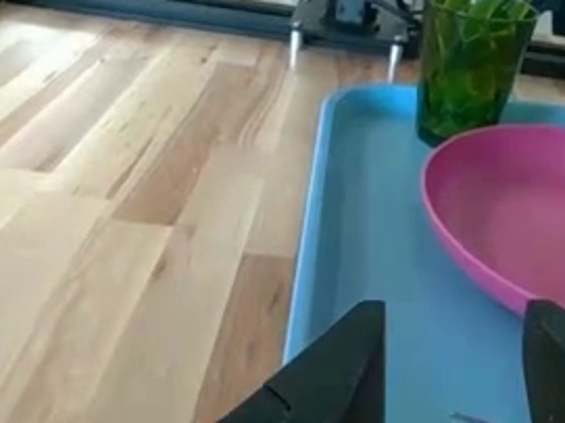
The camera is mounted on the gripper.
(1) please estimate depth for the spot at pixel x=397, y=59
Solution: Around 712 mm.
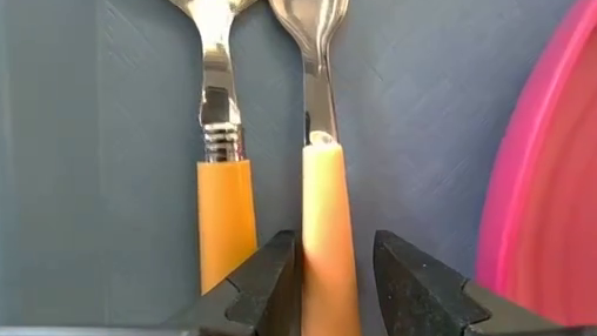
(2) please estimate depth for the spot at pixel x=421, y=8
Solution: Around 116 mm.
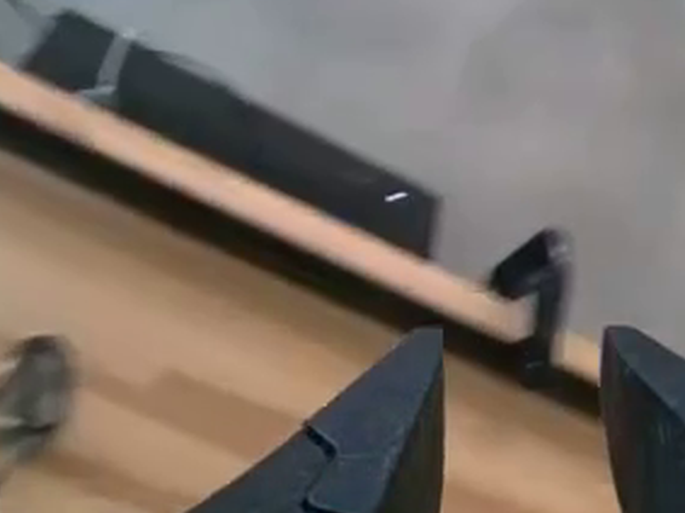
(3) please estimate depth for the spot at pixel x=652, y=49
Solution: Around 1574 mm.
